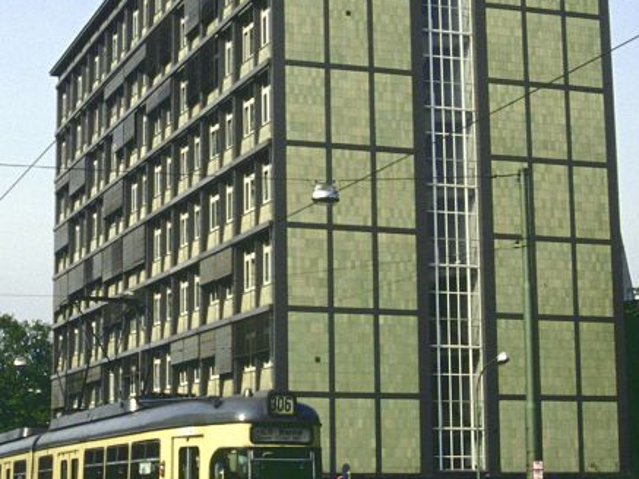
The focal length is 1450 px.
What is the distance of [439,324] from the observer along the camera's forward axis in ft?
179

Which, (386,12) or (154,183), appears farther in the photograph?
(154,183)

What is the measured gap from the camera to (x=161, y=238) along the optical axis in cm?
6464

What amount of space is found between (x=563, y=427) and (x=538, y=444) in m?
27.1

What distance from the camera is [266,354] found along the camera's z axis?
5260 centimetres

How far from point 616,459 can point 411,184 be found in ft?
43.2

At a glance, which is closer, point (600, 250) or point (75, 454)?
point (75, 454)

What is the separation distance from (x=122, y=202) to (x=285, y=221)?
19.9 meters

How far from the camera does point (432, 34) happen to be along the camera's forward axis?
5620 centimetres

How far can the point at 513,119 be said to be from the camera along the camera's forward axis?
185 ft

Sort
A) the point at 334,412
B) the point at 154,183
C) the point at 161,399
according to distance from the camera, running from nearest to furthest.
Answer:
the point at 161,399 < the point at 334,412 < the point at 154,183

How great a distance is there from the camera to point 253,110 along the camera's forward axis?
55641mm

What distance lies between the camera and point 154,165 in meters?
66.2

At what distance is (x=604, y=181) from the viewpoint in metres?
57.6

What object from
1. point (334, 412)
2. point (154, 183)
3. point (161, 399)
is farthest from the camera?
point (154, 183)

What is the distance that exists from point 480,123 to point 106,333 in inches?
950

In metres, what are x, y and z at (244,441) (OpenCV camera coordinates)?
(-0.91, 2.48, 17.63)

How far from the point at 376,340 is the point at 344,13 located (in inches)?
483

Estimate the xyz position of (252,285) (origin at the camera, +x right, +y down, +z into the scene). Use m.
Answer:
(-2.54, 1.74, 54.60)

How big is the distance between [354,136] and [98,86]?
25609 millimetres

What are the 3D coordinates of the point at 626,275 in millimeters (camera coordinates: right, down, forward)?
(16645, 1968, 80647)

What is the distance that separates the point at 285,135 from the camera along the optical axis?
52.6 metres

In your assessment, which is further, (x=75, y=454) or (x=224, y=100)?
(x=224, y=100)
